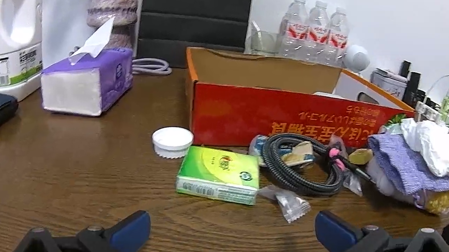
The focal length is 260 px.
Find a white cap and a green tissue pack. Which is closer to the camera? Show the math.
White cap: at (172, 142), depth: about 25.2 cm
Green tissue pack: at (217, 175), depth: about 21.0 cm
Comparison: 21.0 < 25.2
Closer: green tissue pack
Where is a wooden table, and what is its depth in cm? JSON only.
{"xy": [60, 180], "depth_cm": 20.0}
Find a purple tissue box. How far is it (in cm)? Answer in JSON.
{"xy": [88, 83], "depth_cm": 28.4}
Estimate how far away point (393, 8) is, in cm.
63.1
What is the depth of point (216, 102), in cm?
25.8
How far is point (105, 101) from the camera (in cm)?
31.3
